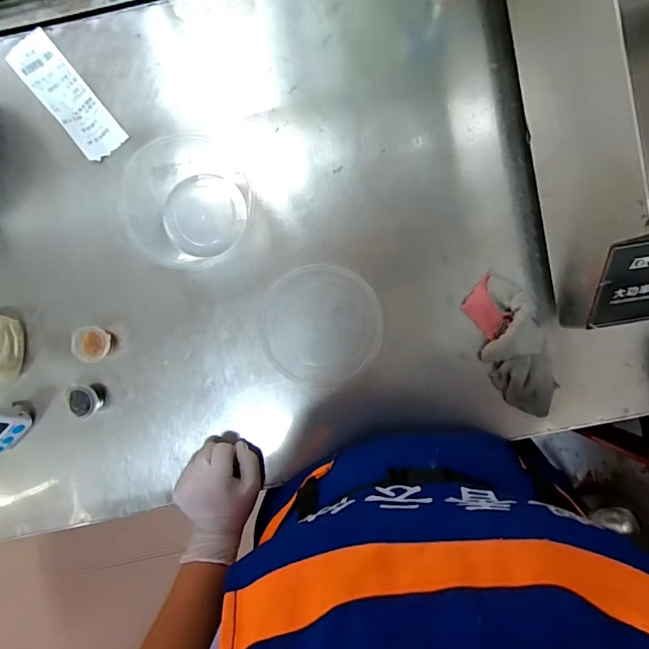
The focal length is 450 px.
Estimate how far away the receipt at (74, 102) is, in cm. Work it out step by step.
Edge pixels: (20, 40), (112, 153)
Real size ≈ 17.7 cm
Apparent size = √((112 - 20)² + (153 - 40)²) = 146 px
Distance from the camera = focal length · real size / apparent size = 450 · 17.7 / 146 = 54.6 cm
